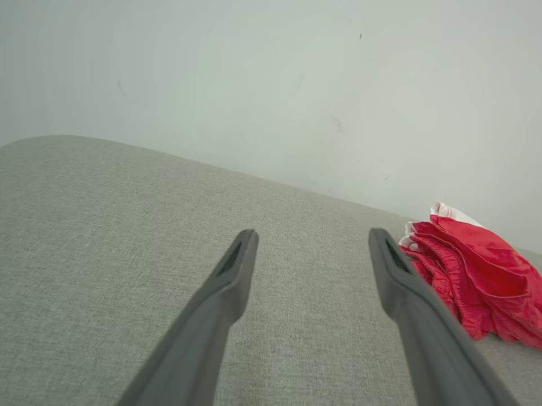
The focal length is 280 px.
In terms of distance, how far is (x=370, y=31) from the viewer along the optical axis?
46.9 centimetres

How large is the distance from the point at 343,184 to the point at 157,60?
44.8 cm

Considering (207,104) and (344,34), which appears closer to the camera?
(344,34)

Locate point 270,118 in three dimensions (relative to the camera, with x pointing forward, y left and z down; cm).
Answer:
(55.8, 0.3, -17.1)

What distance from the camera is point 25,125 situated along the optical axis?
599 mm

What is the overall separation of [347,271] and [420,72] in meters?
0.454

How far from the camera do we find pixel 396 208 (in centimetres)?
66.3

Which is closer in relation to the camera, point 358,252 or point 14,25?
point 358,252

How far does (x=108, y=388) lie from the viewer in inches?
6.10

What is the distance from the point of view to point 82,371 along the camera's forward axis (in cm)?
15.8

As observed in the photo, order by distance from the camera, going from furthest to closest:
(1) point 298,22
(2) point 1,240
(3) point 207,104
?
(3) point 207,104 > (1) point 298,22 > (2) point 1,240

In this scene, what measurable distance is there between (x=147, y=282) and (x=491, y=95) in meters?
0.684

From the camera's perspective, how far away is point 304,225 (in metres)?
0.317

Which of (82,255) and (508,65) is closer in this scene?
(82,255)

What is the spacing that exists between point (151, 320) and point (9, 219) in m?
0.152

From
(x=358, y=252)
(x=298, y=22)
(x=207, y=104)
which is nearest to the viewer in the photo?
(x=358, y=252)

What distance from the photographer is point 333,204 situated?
15.21 inches

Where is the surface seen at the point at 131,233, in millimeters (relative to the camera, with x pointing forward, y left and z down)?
(252, 119, 26)

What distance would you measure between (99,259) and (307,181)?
1.536ft

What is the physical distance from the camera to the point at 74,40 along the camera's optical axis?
1.665 feet

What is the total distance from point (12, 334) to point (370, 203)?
63.0cm

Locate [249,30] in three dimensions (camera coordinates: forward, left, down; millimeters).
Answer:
(480, 38, -306)

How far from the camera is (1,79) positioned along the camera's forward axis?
0.551 m
